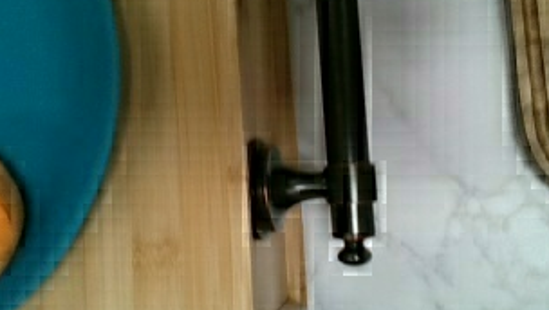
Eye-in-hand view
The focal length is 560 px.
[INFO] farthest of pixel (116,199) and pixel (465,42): Pixel (465,42).
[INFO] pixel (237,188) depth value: 23.5 centimeters.
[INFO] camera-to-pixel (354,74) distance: 26.6 centimeters.
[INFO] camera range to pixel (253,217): 25.9 centimeters.
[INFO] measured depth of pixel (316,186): 26.7 centimeters.
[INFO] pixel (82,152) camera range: 23.4 centimeters.
